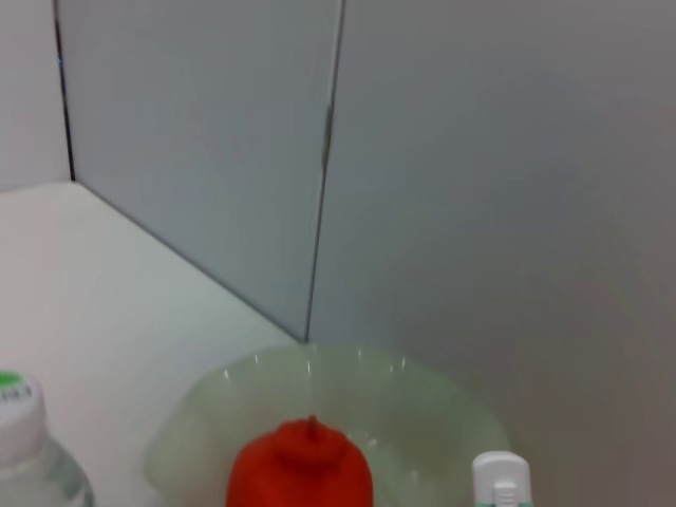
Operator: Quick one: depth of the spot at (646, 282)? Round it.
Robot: 0.33 m
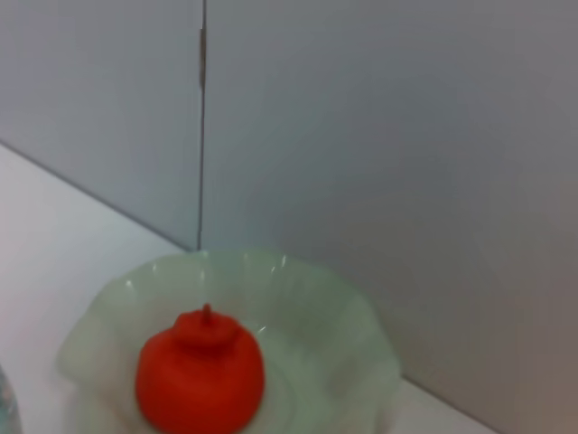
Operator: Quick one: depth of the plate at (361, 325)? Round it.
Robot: 0.40 m
